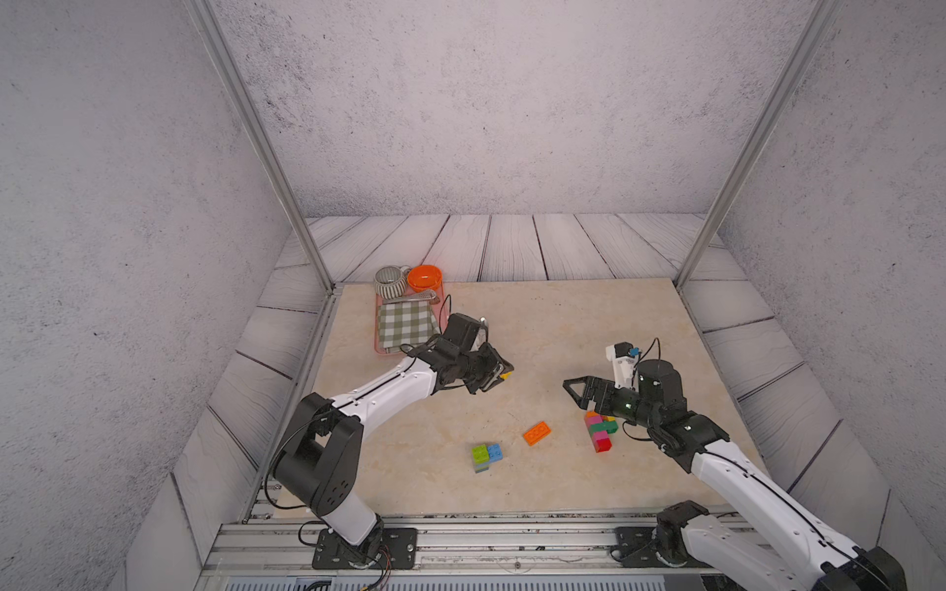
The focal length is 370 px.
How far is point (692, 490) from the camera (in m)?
0.821
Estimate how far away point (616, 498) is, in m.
0.811
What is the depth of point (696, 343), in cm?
108.2
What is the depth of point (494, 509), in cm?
80.0
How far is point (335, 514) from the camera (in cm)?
53.0
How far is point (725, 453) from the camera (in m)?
0.534
